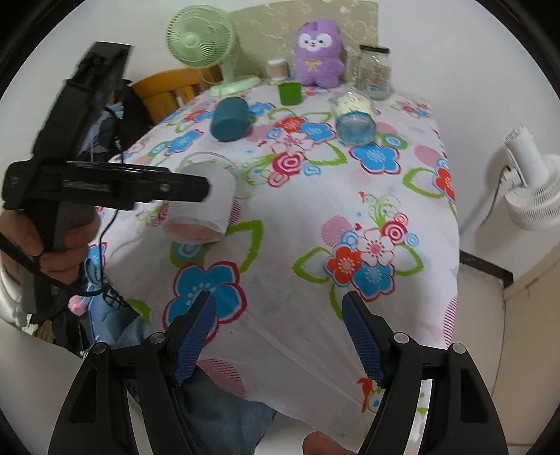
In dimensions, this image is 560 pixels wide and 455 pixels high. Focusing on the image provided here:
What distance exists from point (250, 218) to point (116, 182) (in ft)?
0.516

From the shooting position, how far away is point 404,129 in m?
0.312

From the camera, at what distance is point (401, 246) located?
19.1cm

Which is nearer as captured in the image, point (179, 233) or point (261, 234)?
point (179, 233)

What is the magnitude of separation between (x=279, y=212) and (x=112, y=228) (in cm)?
27.1

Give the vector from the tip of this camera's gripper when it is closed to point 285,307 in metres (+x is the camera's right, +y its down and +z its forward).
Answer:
(0.005, 0.022, 0.048)

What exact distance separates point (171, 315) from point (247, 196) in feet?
0.531

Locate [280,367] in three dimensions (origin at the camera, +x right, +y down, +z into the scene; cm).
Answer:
(0.1, 10.2, 14.9)

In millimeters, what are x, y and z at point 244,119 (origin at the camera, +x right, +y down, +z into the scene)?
(-57, -201, 320)

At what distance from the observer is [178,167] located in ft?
1.069

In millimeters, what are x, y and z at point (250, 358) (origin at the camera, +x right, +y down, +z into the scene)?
(-23, 98, 156)

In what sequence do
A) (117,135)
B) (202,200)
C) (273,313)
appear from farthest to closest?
(117,135) → (273,313) → (202,200)

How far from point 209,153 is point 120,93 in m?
0.952

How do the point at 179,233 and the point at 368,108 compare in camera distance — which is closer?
the point at 179,233

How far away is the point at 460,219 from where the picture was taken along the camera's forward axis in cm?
65.6

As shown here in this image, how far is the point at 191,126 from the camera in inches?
16.53

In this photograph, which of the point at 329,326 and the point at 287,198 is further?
the point at 287,198

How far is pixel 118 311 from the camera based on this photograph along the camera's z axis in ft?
1.545

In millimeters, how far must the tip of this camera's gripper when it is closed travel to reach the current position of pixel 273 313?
54

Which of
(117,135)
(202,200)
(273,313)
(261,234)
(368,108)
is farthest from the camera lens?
(117,135)

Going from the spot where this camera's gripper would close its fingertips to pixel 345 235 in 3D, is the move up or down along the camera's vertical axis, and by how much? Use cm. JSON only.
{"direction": "up", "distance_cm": 4.0}

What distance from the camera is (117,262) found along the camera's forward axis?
0.232 metres

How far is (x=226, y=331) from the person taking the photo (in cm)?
17.1

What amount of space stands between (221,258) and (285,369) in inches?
4.85

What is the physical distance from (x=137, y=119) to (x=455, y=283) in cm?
127.7

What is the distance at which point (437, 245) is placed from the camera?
0.184 meters

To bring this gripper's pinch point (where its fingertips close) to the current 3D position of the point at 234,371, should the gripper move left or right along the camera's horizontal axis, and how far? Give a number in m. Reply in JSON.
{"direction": "left", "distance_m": 0.038}
